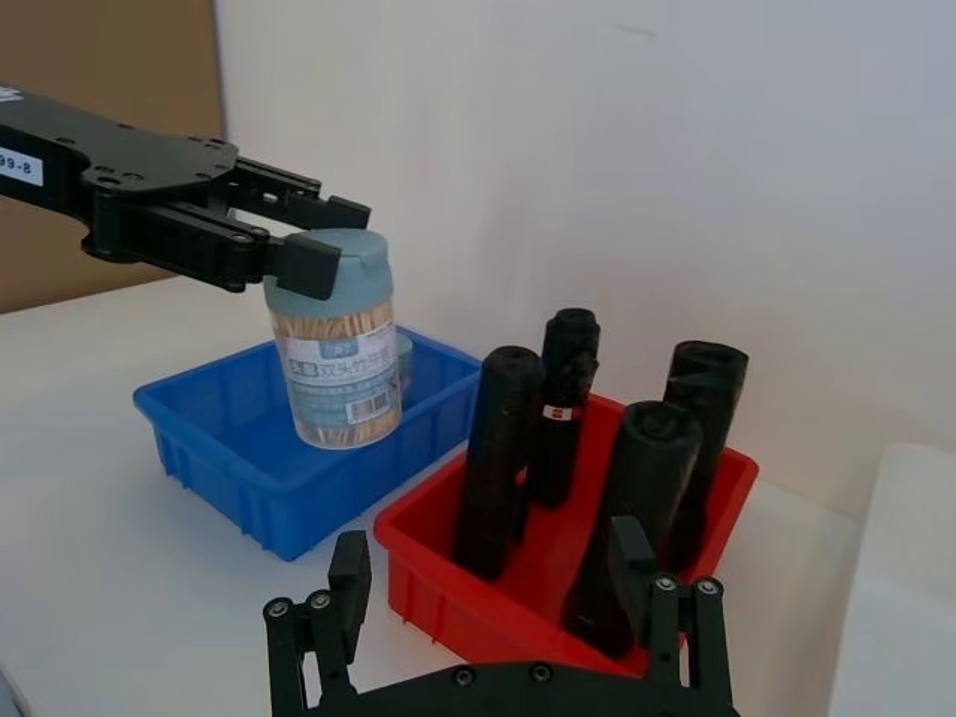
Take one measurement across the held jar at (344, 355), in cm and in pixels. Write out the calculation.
Real span ≈ 8.9 cm
Edges: (316, 230), (365, 446)
Apparent span = √((365 - 316)² + (446 - 230)²) = 221 px
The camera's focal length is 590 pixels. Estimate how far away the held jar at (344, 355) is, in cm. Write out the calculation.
Distance = focal length × real span / apparent span = 590 × 8.9 / 221 = 23.8 cm
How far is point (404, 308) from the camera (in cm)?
74.6
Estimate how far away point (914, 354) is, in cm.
43.6
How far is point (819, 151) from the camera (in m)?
0.430
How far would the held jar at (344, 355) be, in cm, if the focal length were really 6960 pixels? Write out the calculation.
Distance = focal length × real span / apparent span = 6960 × 8.9 / 221 = 280.3 cm
